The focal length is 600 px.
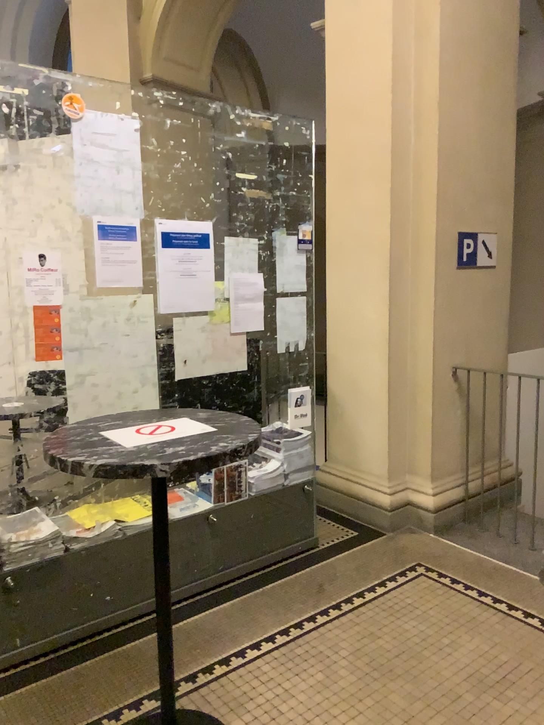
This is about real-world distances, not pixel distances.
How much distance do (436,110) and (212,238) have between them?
64.9 inches

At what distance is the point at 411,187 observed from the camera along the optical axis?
361cm

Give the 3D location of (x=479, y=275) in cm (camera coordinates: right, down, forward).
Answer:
(134, -51, 387)

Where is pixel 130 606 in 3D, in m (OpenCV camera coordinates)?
(-0.66, 1.18, 2.81)

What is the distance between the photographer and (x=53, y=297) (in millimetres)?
2408

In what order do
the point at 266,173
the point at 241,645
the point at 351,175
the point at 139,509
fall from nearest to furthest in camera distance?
the point at 241,645
the point at 139,509
the point at 266,173
the point at 351,175

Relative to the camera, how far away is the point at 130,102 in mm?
2582

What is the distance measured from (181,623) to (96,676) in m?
0.45

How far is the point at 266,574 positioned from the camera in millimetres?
3184

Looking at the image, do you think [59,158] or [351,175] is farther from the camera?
[351,175]

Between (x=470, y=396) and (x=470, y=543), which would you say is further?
(x=470, y=396)

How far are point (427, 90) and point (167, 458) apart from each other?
2.84 m

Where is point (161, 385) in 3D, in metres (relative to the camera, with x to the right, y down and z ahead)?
(-0.51, 0.14, 2.83)

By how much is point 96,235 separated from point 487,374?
2.65 meters

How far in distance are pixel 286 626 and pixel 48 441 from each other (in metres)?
1.54

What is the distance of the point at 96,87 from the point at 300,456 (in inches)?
84.0

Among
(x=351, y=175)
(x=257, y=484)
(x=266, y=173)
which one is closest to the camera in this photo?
(x=266, y=173)

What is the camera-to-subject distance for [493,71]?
3.75 metres

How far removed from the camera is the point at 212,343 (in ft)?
9.69

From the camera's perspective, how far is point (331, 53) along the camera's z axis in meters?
3.67

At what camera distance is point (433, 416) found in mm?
3756

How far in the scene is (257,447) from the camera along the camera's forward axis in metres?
3.30
